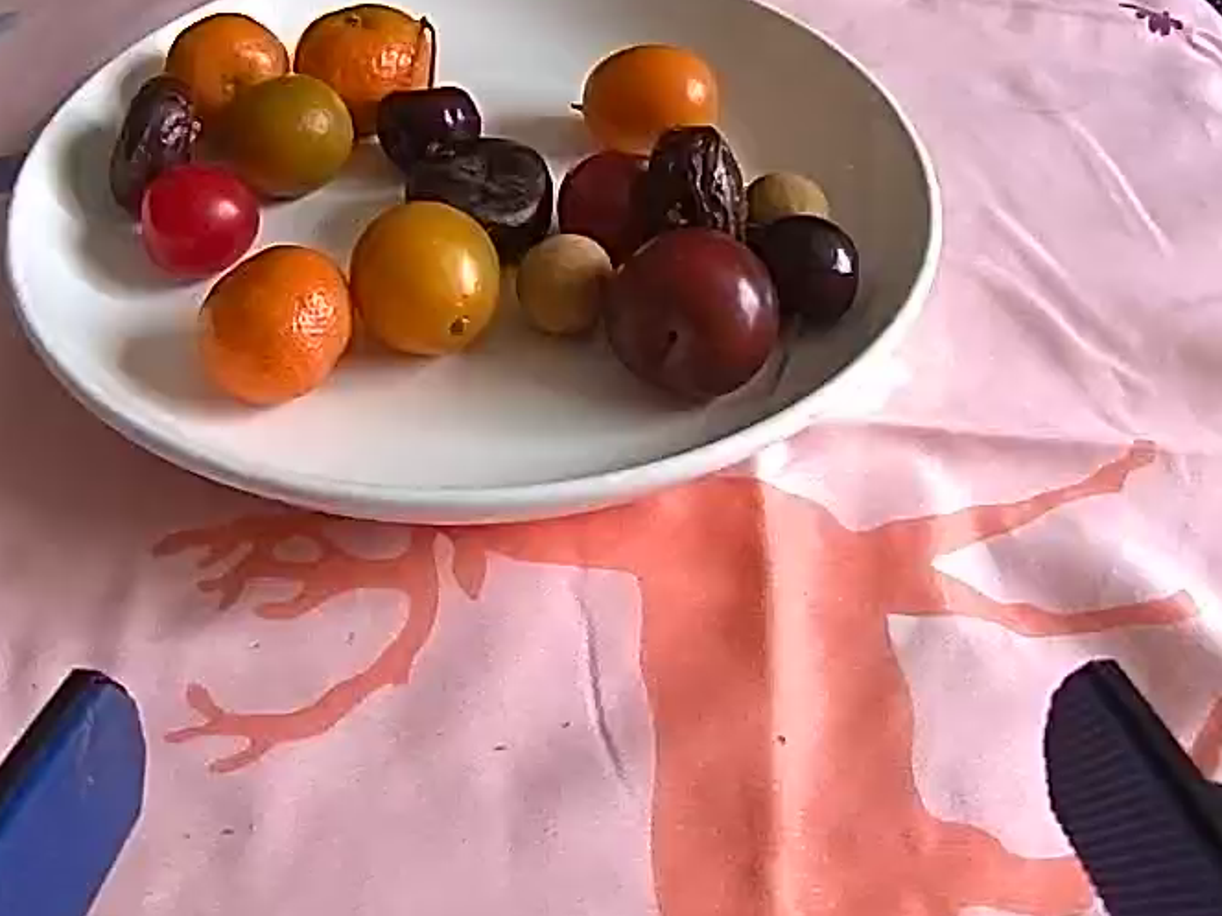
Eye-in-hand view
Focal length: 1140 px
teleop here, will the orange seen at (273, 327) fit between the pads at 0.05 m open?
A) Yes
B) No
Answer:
A
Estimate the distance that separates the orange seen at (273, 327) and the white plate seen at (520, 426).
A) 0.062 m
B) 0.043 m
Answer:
A
